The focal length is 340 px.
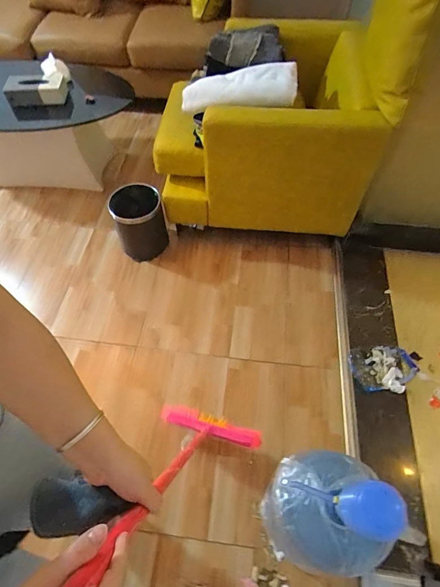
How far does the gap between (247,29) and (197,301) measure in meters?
1.082

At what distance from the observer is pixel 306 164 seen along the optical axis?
3.917 feet

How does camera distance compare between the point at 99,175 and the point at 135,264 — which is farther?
the point at 99,175

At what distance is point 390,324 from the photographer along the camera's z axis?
1.383m

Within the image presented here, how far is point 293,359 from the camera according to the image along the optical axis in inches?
51.79

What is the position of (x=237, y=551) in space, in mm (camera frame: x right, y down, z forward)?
(51, 765, 1019)

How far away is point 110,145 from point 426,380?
76.02 inches

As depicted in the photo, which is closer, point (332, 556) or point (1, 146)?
point (332, 556)

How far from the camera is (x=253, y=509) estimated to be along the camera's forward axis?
1064mm

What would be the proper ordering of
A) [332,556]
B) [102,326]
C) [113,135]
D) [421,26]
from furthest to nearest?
[113,135] → [102,326] → [421,26] → [332,556]

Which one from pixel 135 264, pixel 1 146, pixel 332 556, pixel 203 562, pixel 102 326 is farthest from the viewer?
pixel 1 146

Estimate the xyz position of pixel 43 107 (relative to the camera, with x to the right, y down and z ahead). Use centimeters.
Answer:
(-75.8, -79.7, 147.1)

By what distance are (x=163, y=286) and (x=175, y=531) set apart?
0.891 metres

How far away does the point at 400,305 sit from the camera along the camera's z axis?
1.413 m

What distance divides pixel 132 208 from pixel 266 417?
1014mm

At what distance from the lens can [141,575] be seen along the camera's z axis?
3.207ft

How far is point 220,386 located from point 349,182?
0.878 metres

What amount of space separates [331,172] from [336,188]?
0.078 meters

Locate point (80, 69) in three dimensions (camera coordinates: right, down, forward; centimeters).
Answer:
(-73.3, -117.2, 179.7)

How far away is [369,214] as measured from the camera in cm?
144.7

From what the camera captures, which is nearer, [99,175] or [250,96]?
[250,96]

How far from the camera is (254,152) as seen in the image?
120.7cm

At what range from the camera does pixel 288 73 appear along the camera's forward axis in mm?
1127
